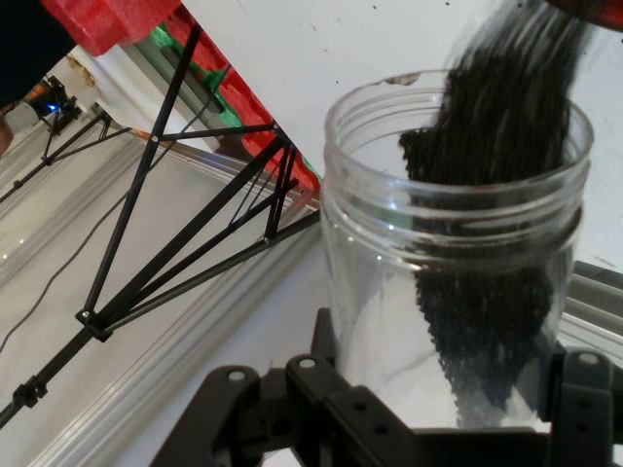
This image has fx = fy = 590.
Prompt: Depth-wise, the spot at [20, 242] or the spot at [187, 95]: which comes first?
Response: Between the spot at [20, 242] and the spot at [187, 95], the one more in the foreground is the spot at [187, 95].

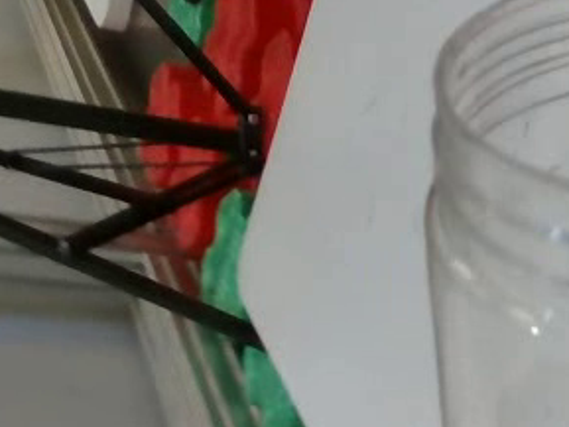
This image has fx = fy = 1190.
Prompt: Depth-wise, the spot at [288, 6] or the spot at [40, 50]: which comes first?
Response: Between the spot at [288, 6] and the spot at [40, 50], the one more in the foreground is the spot at [288, 6].

